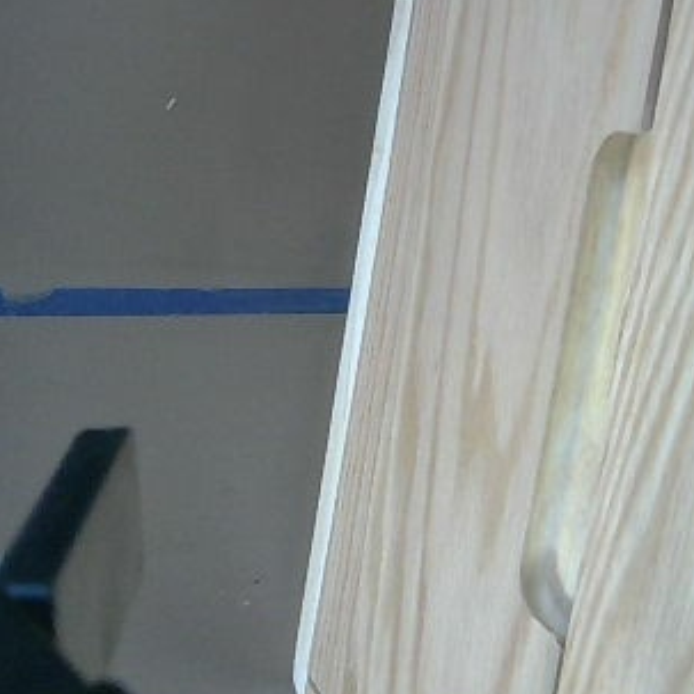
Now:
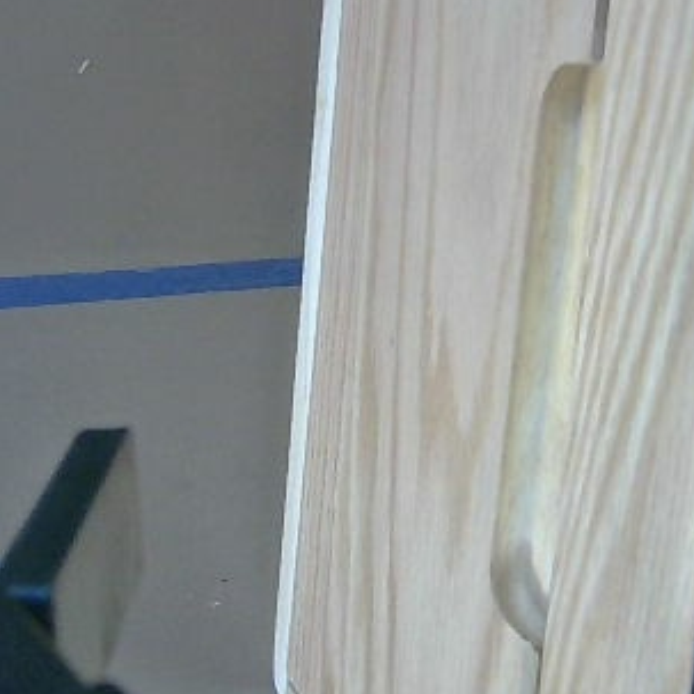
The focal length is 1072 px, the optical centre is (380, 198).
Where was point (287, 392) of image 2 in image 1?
[326, 411]
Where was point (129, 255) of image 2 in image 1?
[196, 275]
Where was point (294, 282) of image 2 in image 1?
[342, 310]
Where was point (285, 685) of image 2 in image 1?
[304, 683]
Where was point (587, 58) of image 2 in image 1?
[636, 128]
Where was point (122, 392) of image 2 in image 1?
[179, 400]
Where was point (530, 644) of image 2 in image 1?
[554, 636]
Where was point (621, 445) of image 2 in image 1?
[650, 461]
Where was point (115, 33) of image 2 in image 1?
[200, 74]
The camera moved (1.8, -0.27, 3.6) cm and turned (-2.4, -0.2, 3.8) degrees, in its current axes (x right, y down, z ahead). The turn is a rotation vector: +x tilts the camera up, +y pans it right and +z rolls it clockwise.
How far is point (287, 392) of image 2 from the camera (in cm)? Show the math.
Same point in image 1: (326, 411)
Lens distortion: small
With the camera's turn undone = (326, 411) rotated by (2.4, 0.2, -3.8) degrees = (343, 368)
Parallax in x = 343 − 287 = 56 px
Pixels from centre = 343 − 380 = -37 px
Depth = (focal length × move right − pixels from centre × move ahead) ÷ parallax = (1072 × 1.8 − (-37) × 3.6) ÷ 56 = (1929.6 − (-133.2)) ÷ 56 = 2062.8 ÷ 56 = 36.8 cm
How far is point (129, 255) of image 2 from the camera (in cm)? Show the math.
Same point in image 1: (196, 275)
Lens distortion: small
With the camera's turn undone = (196, 275) rotated by (2.4, 0.2, -3.8) degrees = (204, 242)
Parallax in x = 204 − 129 = 75 px
Pixels from centre = 204 − 380 = -176 px
Depth = (focal length × move right − pixels from centre × move ahead) ÷ parallax = (1072 × 1.8 − (-176) × 3.6) ÷ 75 = (1929.6 − (-633.6)) ÷ 75 = 2563.2 ÷ 75 = 34.2 cm
